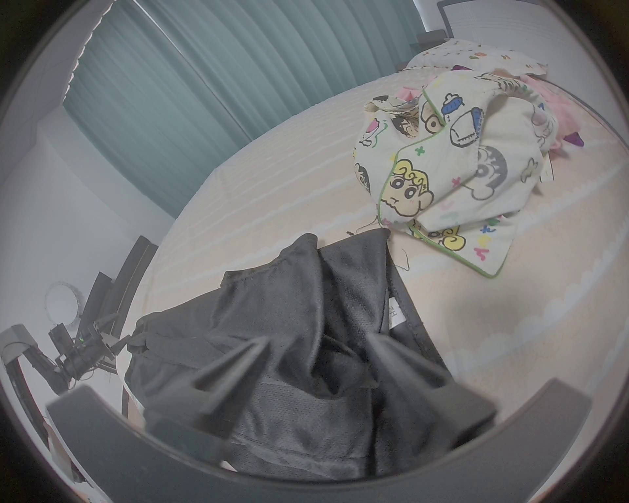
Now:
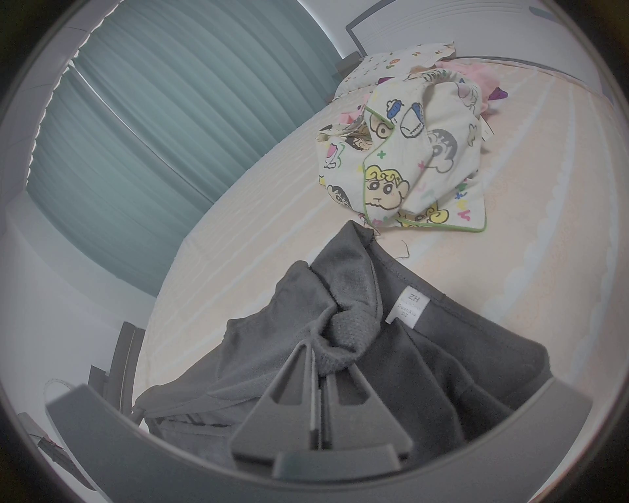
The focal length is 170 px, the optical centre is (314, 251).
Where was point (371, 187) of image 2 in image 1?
[393, 183]
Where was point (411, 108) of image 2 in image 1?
[470, 112]
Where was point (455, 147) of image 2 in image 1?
[503, 177]
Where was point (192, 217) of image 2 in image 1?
[227, 151]
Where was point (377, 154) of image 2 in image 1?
[416, 149]
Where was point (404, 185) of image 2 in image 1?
[427, 196]
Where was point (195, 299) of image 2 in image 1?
[207, 232]
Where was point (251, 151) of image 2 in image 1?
[304, 99]
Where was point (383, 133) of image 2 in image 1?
[433, 127]
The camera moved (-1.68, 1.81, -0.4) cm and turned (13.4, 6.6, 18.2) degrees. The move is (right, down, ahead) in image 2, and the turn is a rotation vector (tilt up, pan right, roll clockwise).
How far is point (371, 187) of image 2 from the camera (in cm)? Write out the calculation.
Match in image 1: (393, 183)
Lens distortion: too large to triangulate
Depth by eye ≈ 13.3 cm
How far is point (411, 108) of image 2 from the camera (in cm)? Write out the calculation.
Match in image 1: (470, 112)
Lens distortion: too large to triangulate
Depth by eye ≈ 9.6 cm
